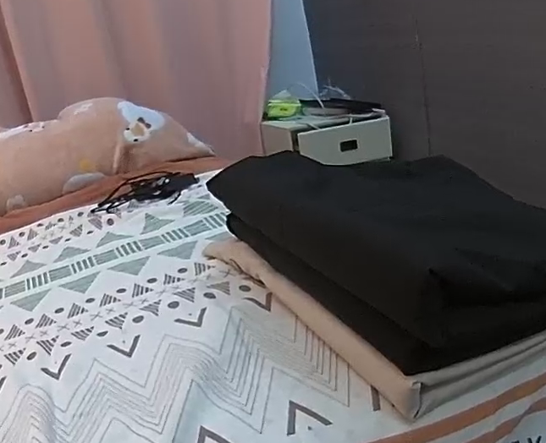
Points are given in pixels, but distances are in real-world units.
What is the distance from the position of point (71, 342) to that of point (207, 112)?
5.812 ft

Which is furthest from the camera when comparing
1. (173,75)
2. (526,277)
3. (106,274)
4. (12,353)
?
(173,75)

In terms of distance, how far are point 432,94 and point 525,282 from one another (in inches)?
66.00

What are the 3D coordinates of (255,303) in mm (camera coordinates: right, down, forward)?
(-21, 97, 629)

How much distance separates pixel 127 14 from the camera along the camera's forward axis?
6.691ft

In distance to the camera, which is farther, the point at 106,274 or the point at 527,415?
the point at 106,274

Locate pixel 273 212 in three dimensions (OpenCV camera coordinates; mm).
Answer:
(1, -9, 559)

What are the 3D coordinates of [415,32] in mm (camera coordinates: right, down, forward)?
(564, -742, 1934)

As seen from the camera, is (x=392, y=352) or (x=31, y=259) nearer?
(x=392, y=352)

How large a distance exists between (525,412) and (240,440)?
1.069ft

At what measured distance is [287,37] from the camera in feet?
8.298

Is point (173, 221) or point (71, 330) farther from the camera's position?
point (173, 221)

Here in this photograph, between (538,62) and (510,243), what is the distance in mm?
1350

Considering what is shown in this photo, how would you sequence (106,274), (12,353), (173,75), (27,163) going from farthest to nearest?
(173,75), (27,163), (106,274), (12,353)

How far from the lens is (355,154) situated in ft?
7.214

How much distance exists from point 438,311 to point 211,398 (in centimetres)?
22.3

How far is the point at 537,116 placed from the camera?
1.580 meters

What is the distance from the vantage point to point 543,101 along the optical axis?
5.048 ft

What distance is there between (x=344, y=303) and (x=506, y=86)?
147.6 cm

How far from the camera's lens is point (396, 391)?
0.429 meters

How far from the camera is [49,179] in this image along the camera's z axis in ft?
4.494

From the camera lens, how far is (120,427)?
439 millimetres

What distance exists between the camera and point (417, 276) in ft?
1.234
